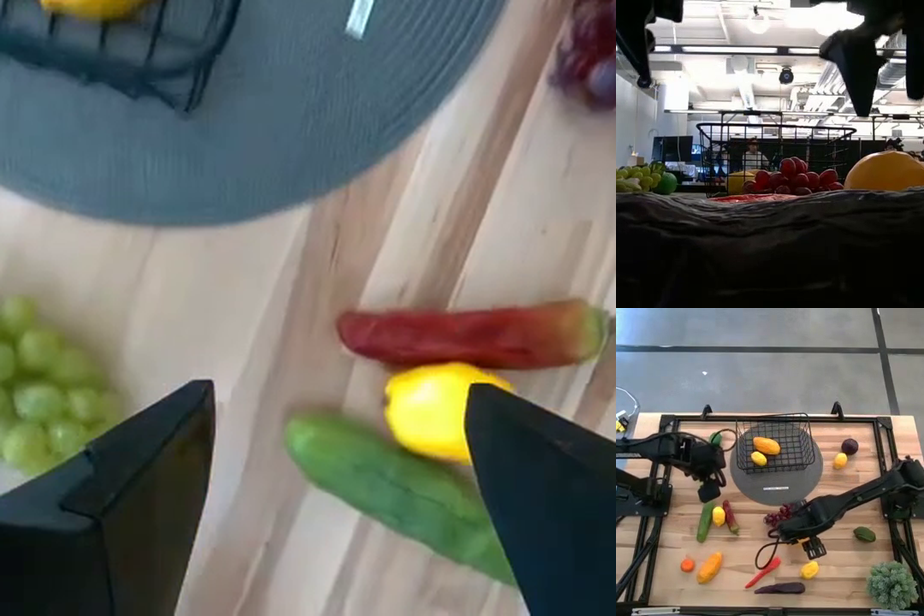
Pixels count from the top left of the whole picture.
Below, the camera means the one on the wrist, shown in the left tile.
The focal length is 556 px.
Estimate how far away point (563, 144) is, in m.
0.29
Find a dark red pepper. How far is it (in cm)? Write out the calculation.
Pixel: (478, 334)
Endpoints: (343, 344), (608, 331)
Size in pixels = √((608 − 343)² + (344 − 331)²) = 265 px
Actual size ≈ 12.9 cm
Depth = focal length × actual size / size in pixels = 556 × 12.9 / 265 = 27.1 cm
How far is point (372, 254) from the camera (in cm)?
29.3
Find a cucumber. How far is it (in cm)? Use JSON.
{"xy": [392, 493], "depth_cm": 26.4}
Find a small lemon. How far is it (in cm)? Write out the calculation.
Pixel: (437, 411)
Endpoints: (423, 454), (458, 363)
Size in pixels = √((458 − 423)² + (454 − 363)²) = 97 px
Actual size ≈ 4.6 cm
Depth = focal length × actual size / size in pixels = 556 × 4.6 / 97 = 26.4 cm
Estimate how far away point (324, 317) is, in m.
0.29
